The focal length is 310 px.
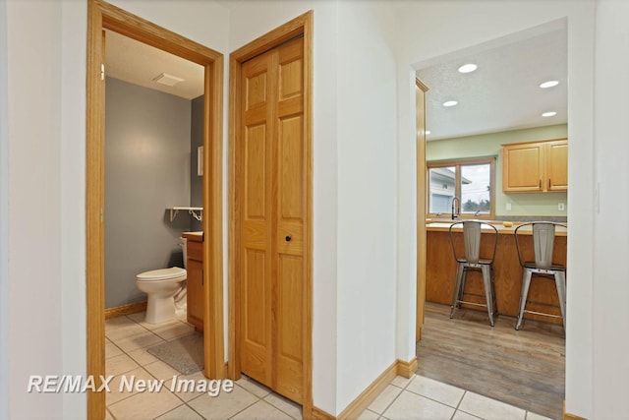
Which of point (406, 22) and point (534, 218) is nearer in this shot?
point (406, 22)

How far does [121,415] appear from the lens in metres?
1.71

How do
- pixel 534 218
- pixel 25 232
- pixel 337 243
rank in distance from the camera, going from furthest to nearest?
pixel 534 218
pixel 337 243
pixel 25 232

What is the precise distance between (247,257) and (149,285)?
61.0 inches

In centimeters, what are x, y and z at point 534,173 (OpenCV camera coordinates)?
(359, -59, 504)

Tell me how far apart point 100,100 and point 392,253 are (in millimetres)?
1939

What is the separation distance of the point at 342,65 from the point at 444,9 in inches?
37.3

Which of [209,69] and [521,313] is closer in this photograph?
[209,69]

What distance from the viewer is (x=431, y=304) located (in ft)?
12.6

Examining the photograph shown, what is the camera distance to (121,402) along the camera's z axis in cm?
183

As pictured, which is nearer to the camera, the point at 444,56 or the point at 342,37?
the point at 342,37

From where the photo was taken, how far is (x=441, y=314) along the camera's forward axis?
347cm

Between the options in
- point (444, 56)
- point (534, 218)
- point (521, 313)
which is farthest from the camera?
point (534, 218)

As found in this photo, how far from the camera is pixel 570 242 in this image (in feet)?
5.30

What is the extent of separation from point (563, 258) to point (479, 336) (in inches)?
49.4

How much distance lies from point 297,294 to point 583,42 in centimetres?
200

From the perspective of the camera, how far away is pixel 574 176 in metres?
1.59

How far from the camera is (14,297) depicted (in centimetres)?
100

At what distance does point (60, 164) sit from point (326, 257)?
4.42 feet

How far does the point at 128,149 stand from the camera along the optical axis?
3.48 m

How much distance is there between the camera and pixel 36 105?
119 cm

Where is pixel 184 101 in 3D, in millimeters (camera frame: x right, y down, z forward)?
(-1686, -1400, 3990)

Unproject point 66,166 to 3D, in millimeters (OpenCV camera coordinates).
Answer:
(-1173, -204, 1457)
